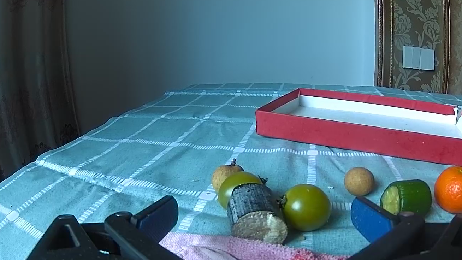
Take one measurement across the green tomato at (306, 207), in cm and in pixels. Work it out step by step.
Real size: about 3.4 cm
Edges: (299, 184), (314, 230)
Apparent size = sqrt((314 - 299)^2 + (230 - 184)^2) = 48 px
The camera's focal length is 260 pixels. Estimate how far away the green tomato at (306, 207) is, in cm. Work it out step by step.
Depth = focal length * real size / apparent size = 260 * 3.4 / 48 = 18.4 cm
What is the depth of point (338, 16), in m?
0.910
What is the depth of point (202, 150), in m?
0.321
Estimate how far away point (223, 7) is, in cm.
86.9
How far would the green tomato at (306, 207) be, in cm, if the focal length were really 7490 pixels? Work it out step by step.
Depth = focal length * real size / apparent size = 7490 * 3.4 / 48 = 530.5 cm
